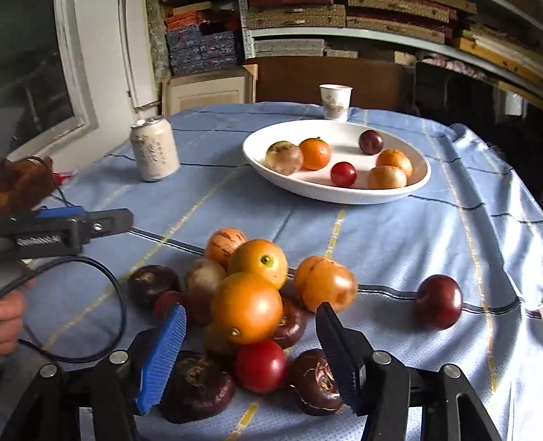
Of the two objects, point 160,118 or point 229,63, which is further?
point 229,63

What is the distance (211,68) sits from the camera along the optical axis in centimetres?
147.9

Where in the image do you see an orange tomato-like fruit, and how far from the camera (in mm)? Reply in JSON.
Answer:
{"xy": [246, 307], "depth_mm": 116}

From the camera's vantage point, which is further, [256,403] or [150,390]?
[256,403]

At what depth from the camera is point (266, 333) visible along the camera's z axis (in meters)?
0.124

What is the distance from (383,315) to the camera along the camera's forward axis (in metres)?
0.171

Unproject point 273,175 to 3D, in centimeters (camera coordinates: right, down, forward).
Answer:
(0.2, -4.8, 27.2)

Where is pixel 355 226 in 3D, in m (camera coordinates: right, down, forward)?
(0.087, 0.005, 0.256)

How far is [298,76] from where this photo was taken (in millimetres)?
1293

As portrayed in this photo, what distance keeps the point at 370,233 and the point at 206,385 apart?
0.203 metres

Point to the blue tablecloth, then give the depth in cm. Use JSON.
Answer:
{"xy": [417, 249], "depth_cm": 22.4}

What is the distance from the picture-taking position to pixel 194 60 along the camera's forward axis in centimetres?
147.2

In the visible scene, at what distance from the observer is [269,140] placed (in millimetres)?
404

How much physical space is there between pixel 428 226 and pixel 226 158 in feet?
1.029

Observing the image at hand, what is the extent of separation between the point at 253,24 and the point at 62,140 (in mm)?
1246

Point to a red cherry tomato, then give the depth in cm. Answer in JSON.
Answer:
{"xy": [261, 366], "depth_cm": 11.9}

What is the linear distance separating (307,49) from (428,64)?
67.1 cm

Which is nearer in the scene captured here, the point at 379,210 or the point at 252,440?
the point at 252,440

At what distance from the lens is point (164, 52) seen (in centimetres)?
144.1

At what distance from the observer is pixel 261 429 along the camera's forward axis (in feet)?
0.345
